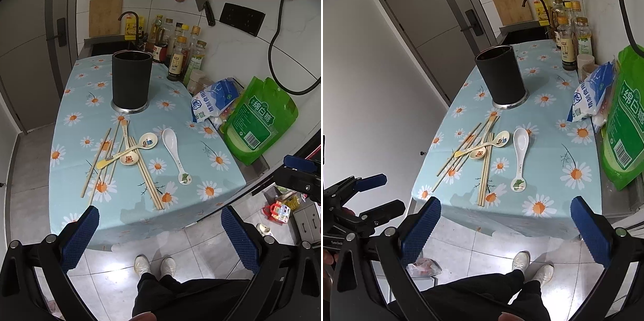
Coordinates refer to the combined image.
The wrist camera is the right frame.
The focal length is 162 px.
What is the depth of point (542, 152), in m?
0.345
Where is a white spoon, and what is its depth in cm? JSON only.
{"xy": [520, 150], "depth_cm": 35.7}
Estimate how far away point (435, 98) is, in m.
1.824
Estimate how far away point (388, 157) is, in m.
1.231
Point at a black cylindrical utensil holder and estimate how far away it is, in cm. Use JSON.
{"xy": [502, 78], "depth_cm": 38.4}
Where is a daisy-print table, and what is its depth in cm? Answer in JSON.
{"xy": [559, 169], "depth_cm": 31.1}
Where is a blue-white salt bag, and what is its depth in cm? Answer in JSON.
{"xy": [593, 93], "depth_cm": 31.1}
